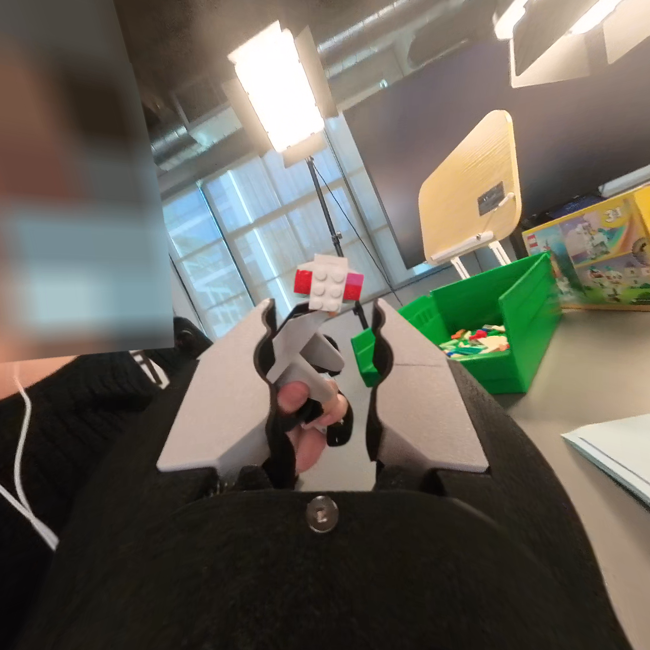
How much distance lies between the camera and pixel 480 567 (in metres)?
0.04

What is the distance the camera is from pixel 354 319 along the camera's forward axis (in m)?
3.09

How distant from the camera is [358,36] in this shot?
7.041 ft

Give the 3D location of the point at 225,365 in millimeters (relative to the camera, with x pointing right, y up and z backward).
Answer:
(-33, -13, -91)

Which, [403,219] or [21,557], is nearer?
[21,557]

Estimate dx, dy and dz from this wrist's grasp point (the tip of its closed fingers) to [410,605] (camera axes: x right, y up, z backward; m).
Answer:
(0.013, -0.055, 0.113)

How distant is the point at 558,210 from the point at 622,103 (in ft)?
1.76

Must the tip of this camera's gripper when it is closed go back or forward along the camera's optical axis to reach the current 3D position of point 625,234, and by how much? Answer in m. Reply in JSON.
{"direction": "forward", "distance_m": 0.163}

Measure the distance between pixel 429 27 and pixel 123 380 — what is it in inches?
79.53

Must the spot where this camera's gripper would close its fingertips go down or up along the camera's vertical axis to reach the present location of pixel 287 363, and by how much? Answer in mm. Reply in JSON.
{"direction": "down", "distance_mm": 37}

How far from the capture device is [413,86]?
4.824 feet

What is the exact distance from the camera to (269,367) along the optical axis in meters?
0.11

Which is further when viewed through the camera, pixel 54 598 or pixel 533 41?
pixel 533 41

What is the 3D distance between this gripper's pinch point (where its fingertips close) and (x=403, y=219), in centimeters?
158.8

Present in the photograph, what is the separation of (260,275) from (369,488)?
3214 millimetres

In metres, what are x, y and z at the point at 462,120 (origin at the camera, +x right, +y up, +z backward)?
(0.741, 1.101, -1.464)

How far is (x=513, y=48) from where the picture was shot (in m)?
0.43

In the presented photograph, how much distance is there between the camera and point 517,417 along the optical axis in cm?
24.6

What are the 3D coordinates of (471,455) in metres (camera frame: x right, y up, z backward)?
(0.034, -0.030, -0.064)

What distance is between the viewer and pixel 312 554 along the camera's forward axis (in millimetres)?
45

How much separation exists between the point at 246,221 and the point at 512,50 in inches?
124.14

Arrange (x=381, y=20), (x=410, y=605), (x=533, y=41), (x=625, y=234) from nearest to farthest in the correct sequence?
(x=410, y=605), (x=625, y=234), (x=533, y=41), (x=381, y=20)

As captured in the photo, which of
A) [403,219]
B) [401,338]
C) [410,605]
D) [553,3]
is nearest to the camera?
[410,605]

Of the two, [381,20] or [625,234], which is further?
[381,20]

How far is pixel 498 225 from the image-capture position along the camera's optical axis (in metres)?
0.53

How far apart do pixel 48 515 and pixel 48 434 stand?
0.212 feet
